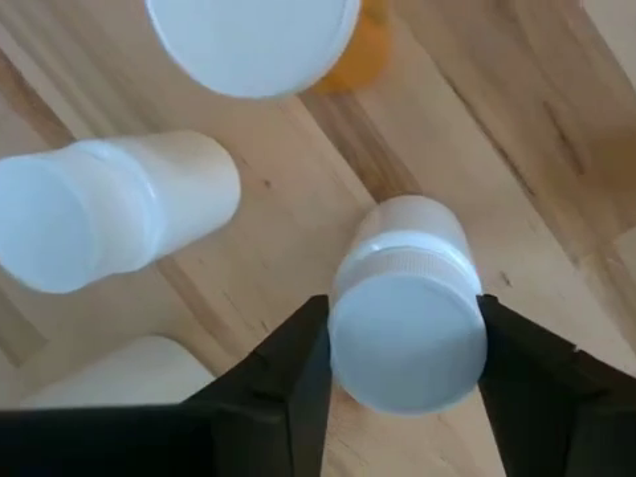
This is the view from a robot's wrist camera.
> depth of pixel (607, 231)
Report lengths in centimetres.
13.4 cm
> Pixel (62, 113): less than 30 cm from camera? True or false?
True
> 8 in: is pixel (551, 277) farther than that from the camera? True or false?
False
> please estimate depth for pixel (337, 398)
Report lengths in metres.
0.188 m
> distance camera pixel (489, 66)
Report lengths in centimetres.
13.2 cm
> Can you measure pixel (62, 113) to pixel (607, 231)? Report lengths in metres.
0.215 m
